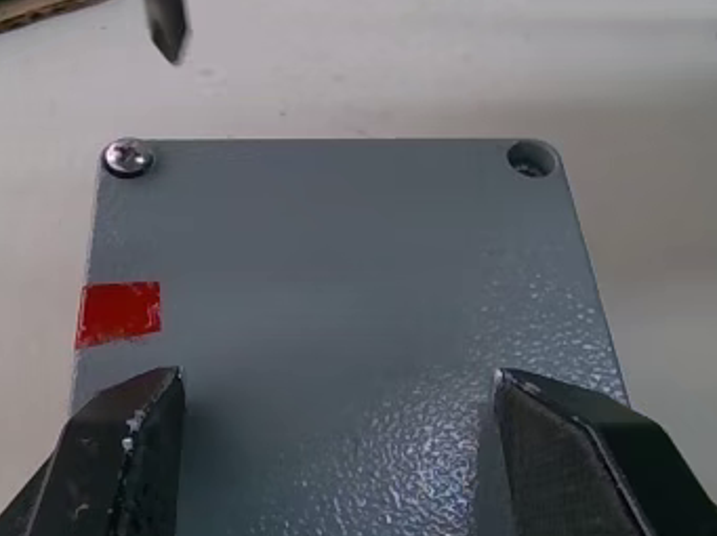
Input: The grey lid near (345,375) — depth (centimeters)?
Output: 10.1 centimeters
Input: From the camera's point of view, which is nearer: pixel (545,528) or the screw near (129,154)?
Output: pixel (545,528)
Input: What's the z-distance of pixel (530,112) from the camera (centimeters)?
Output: 22.8 centimeters
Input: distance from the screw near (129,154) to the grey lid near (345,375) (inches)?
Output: 1.9 inches
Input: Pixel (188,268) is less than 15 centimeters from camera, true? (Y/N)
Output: Y
